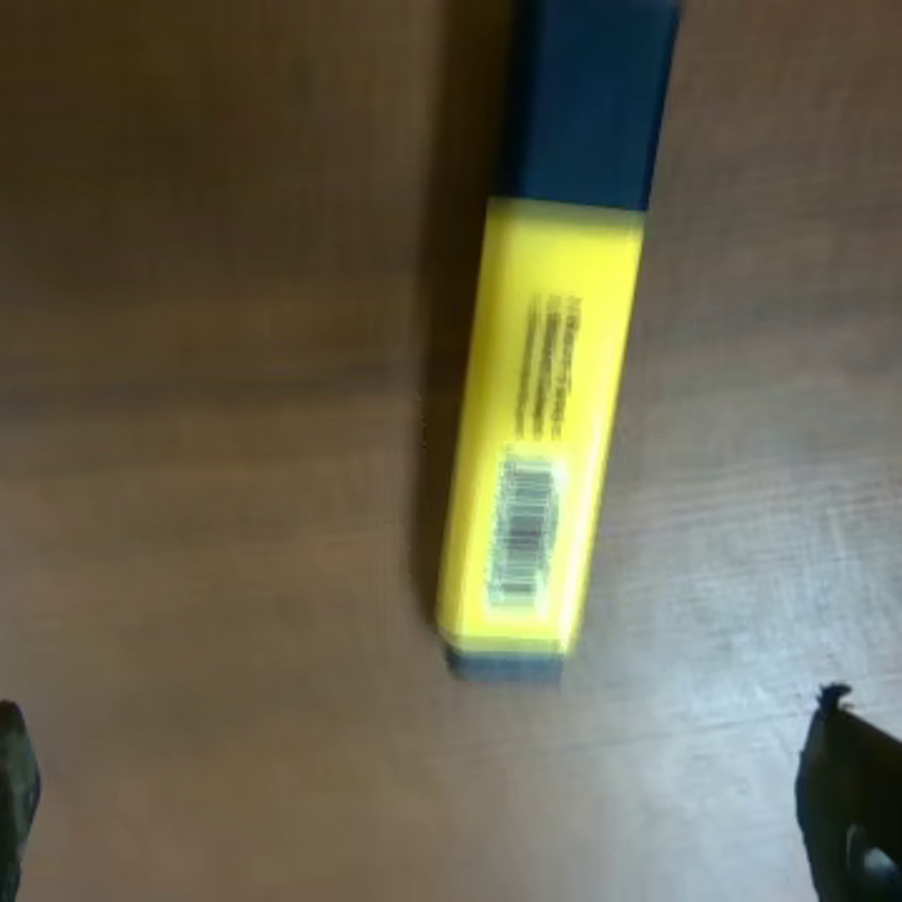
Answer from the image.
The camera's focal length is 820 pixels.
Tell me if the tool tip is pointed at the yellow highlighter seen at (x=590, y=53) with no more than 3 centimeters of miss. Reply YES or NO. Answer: NO
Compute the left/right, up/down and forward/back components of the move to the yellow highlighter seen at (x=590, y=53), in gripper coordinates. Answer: right 2.5 centimeters, up 7.4 centimeters, forward 5.9 centimeters
